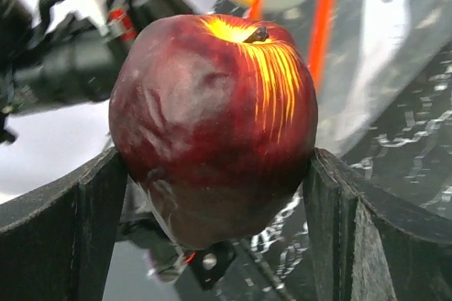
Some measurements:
Q: What's the dark maroon round fruit's width?
(A) 114 mm
(B) 201 mm
(C) 354 mm
(D) 65 mm
A: (D) 65 mm
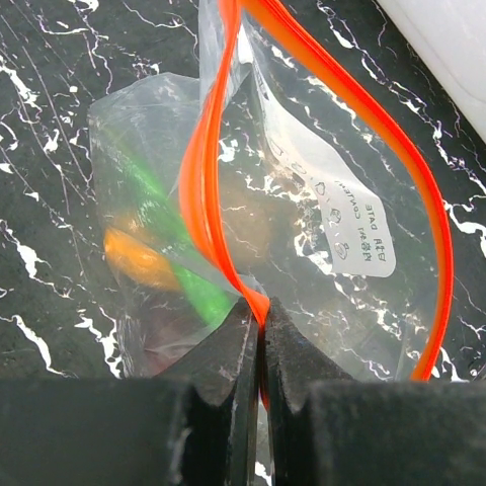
Q: What's the orange fruit's width?
(A) 5 mm
(B) 29 mm
(C) 9 mm
(D) 16 mm
A: (B) 29 mm
